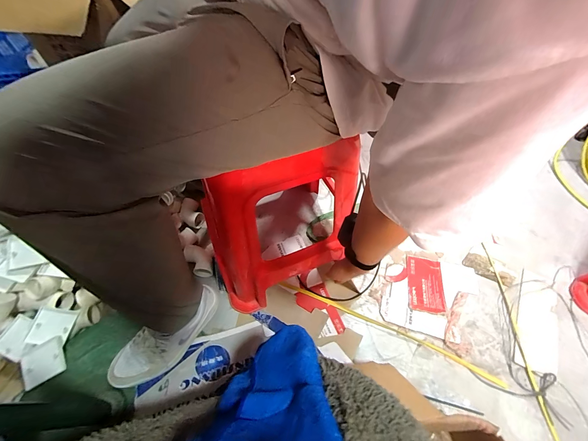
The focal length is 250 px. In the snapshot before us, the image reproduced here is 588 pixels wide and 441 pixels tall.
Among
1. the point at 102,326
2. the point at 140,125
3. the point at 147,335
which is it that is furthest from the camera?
the point at 102,326

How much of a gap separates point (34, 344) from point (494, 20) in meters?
0.907

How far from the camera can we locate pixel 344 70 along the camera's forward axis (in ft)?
0.892

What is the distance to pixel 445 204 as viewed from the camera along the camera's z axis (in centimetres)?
20.3

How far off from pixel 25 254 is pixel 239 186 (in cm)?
62.7

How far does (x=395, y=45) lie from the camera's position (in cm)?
15.1

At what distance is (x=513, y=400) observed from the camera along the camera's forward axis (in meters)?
0.576

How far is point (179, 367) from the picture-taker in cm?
57.3

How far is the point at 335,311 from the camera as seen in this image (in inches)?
27.23

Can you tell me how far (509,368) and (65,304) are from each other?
1.139m

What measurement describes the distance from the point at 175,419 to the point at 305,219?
679 mm

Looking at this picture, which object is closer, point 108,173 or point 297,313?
point 108,173

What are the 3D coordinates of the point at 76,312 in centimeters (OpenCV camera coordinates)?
(-54.1, 22.9, 62.8)

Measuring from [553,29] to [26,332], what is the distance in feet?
3.049

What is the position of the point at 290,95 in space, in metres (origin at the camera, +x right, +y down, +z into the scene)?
(-0.004, -0.138, 0.278)

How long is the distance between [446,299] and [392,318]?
17.8 cm

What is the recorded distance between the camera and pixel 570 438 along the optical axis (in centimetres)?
54.5

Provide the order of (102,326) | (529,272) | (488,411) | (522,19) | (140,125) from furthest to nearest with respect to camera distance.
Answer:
(529,272)
(102,326)
(488,411)
(140,125)
(522,19)

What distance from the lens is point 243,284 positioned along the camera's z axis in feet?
2.178

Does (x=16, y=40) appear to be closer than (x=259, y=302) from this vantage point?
No

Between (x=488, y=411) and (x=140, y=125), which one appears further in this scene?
(x=488, y=411)

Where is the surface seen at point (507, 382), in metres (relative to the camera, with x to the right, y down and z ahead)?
(0.514, 0.388, 0.607)

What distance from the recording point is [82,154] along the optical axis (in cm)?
22.8
